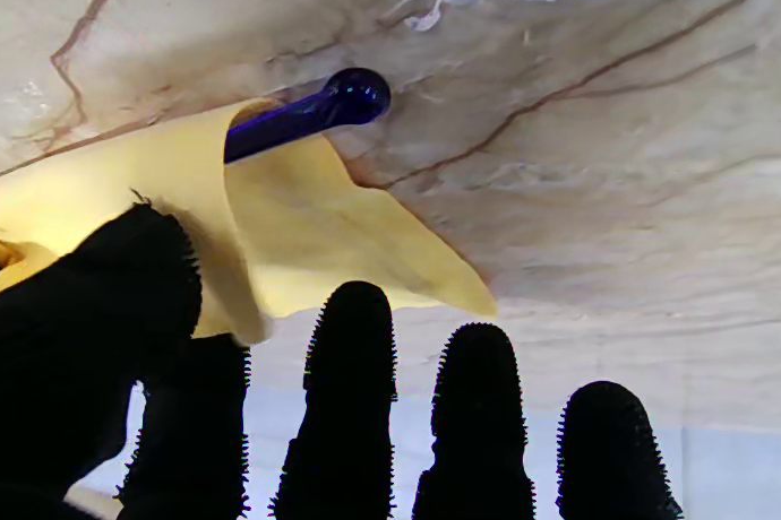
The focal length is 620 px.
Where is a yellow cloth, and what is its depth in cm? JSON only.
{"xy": [35, 214], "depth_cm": 15.0}
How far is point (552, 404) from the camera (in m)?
0.380
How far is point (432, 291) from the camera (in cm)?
17.2
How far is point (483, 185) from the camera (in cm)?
12.5
